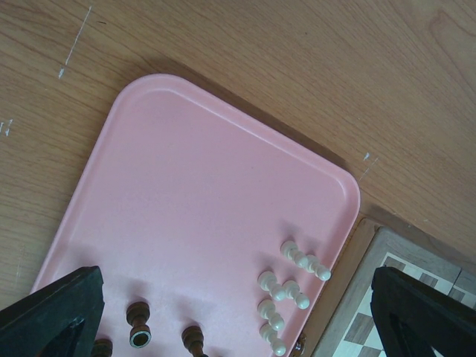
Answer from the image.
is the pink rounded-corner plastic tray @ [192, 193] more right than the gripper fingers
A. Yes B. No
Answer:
B. No
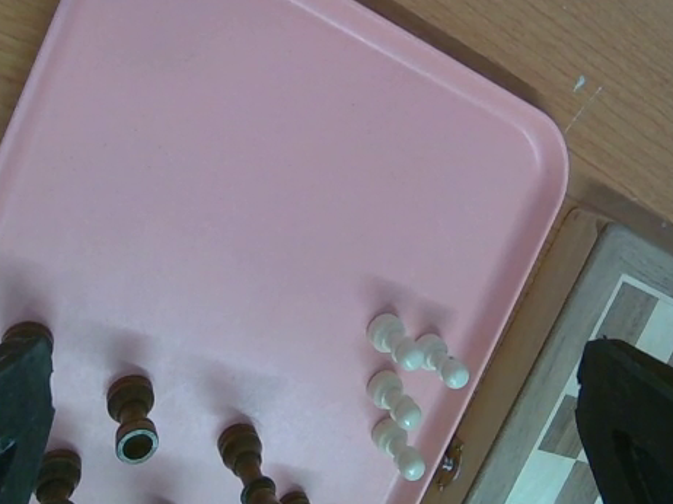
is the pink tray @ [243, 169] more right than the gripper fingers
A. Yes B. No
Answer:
B. No
